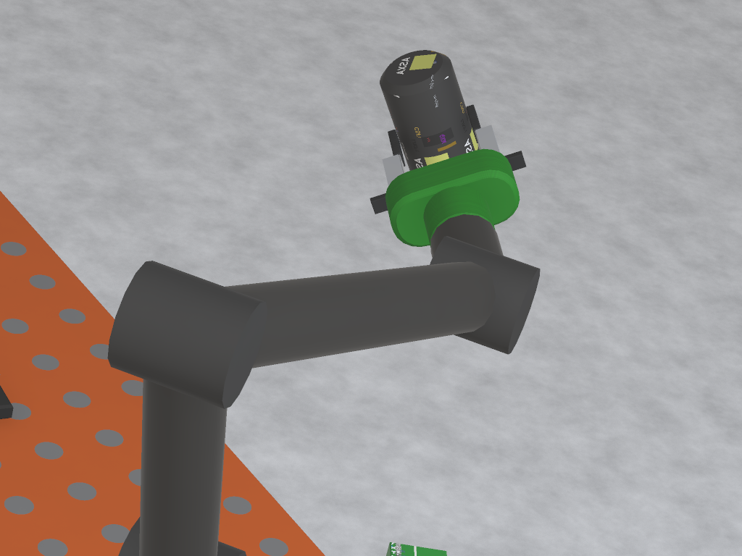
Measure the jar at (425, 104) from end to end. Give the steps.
Actual size ≈ 9.2 cm
Opposite edges: (408, 53), (444, 159)
Size in the image = √((444 − 408)² + (159 − 53)²) = 112 px
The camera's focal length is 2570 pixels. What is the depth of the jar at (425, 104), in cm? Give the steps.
Depth = focal length × actual size ÷ size in the image = 2570 × 9.2 ÷ 112 = 211.1 cm
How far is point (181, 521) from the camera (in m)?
1.665
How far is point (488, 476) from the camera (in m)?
3.496
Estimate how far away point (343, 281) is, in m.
1.705
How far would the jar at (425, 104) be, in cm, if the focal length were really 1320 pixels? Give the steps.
Depth = focal length × actual size ÷ size in the image = 1320 × 9.2 ÷ 112 = 108.4 cm
